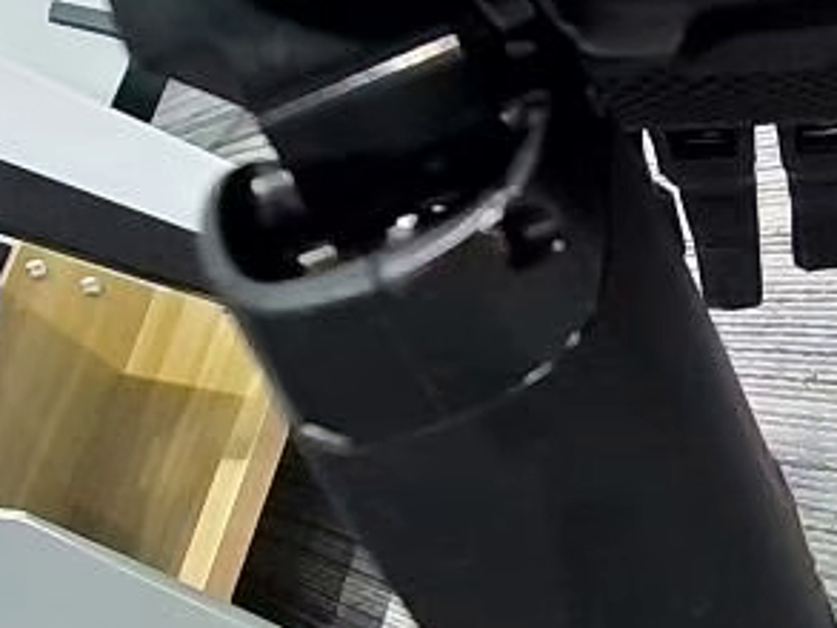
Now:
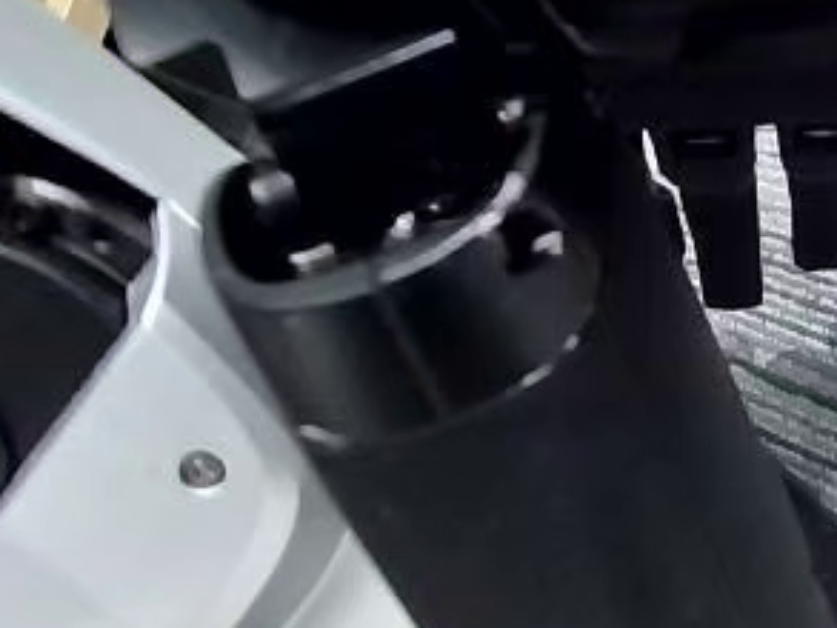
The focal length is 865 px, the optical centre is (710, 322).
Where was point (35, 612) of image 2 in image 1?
out of view
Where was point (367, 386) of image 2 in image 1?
on the gripper
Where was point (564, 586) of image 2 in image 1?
on the gripper
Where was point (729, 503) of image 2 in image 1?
on the gripper
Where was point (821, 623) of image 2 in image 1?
on the gripper
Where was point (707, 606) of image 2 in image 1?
on the gripper
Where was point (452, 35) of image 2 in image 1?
on the gripper
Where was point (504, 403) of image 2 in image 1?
on the gripper
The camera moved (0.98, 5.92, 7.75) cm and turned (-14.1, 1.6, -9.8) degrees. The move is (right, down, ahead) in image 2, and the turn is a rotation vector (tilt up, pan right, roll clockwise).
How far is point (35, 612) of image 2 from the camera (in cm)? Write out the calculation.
Same point in image 1: out of view, so can't triangulate
Estimated depth ≈ 9.3 cm
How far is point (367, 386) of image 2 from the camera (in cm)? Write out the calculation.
Same point in image 1: it moves with the camera, so can't triangulate
Estimated depth ≈ 6.6 cm
